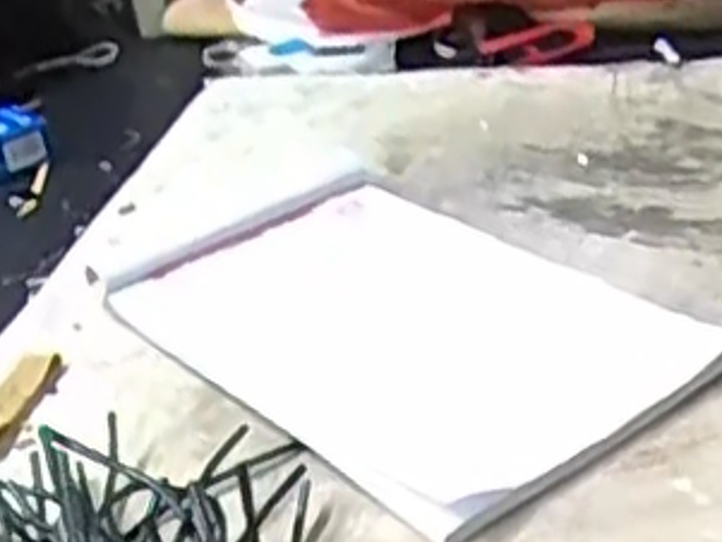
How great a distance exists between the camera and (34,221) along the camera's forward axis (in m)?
0.701

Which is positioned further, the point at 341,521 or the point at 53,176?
the point at 53,176

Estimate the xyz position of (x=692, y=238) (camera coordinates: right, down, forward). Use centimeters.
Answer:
(12.8, -1.3, 53.1)

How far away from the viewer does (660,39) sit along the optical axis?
757 mm

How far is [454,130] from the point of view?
660mm

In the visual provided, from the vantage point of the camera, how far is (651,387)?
0.483 meters

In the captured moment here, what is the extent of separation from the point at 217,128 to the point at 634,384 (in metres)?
0.298

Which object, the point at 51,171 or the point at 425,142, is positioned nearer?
the point at 425,142

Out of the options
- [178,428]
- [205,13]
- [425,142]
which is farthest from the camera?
[205,13]

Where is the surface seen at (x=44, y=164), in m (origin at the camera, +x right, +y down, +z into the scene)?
(-0.171, -0.058, 0.743)

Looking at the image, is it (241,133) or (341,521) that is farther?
(241,133)

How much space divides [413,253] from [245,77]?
0.254 meters

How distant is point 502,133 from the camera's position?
64.8 cm

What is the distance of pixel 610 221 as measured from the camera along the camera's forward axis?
21.88 inches

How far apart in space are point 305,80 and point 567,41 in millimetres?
149

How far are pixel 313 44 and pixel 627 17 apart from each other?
0.616 feet

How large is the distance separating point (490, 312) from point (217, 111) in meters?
0.252

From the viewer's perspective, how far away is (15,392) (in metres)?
0.489

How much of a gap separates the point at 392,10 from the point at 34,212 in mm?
258

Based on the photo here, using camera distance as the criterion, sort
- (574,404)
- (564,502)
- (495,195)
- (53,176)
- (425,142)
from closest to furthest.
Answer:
(564,502)
(574,404)
(495,195)
(425,142)
(53,176)

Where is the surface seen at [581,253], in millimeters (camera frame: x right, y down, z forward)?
(85, -7, 528)

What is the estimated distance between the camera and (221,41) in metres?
0.882

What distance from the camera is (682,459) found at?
41.0cm
